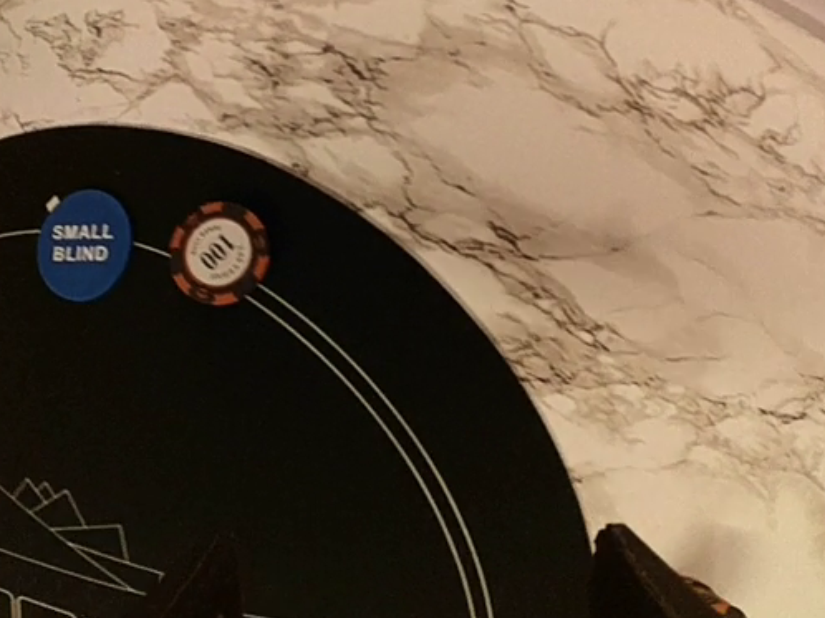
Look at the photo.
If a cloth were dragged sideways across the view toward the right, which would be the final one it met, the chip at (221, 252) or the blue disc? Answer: the chip
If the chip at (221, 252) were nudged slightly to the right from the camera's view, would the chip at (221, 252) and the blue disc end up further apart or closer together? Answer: further apart
